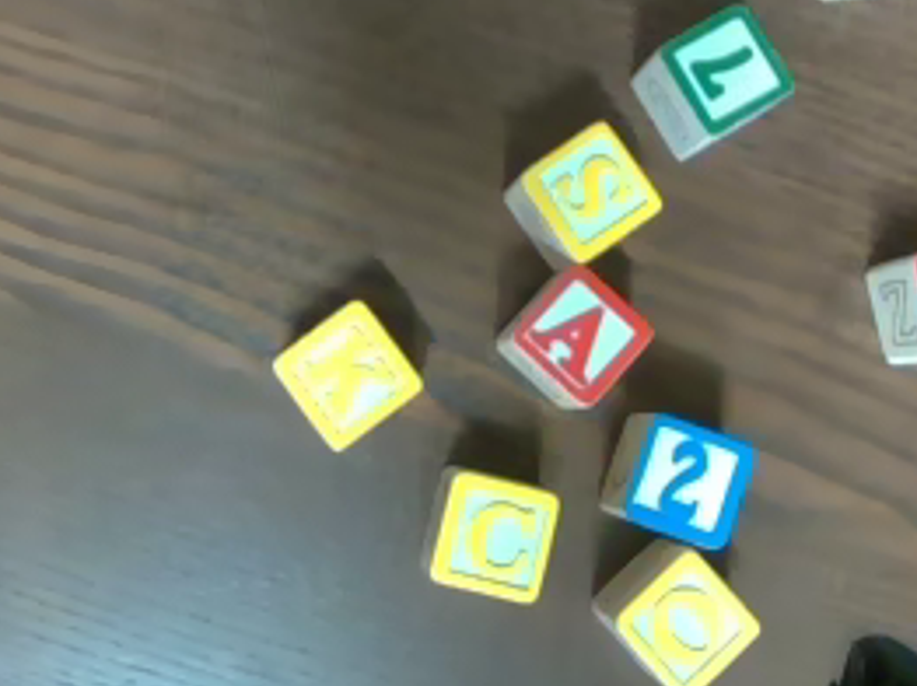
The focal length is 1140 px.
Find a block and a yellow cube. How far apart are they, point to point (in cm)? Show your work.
Block: at (673, 614), depth ≈ 30.4 cm
Yellow cube: at (348, 372), depth ≈ 30.5 cm
Difference in the image plane ≈ 10.8 cm
Depth difference = 30.5 − 30.4 = 0.1 cm
Total distance = √(difference in the image plane² + depth difference²) = √(10.8² + 0.1²) = 10.8 cm
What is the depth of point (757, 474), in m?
0.34
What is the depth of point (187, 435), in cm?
33.1
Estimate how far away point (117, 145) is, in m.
0.34
